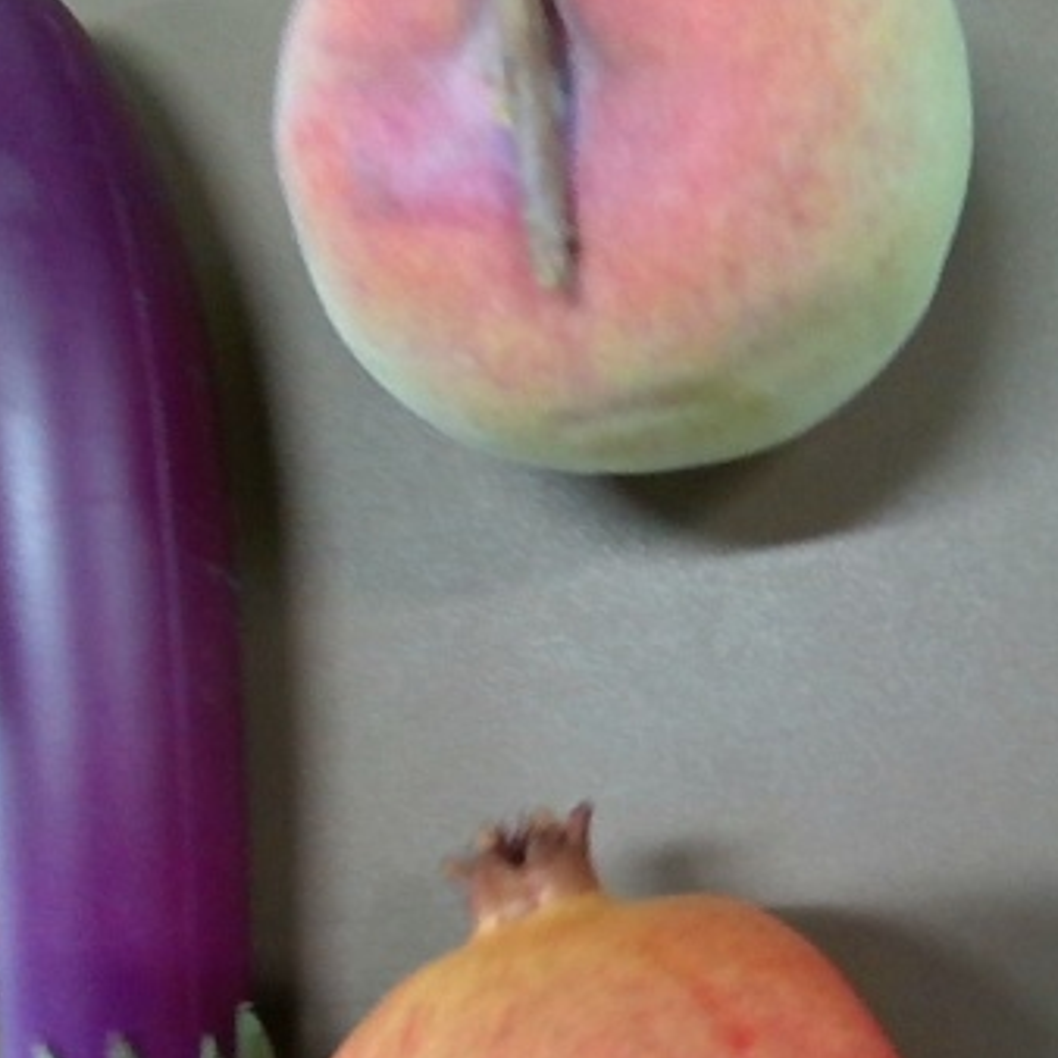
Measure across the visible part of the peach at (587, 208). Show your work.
Real size ≈ 7.6 cm
Endpoints: (289, 208), (959, 208)
Size in the image = 959 - 289 = 670 px
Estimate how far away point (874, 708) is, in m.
0.181
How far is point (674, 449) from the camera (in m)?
0.148
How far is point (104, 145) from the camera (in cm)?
18.4
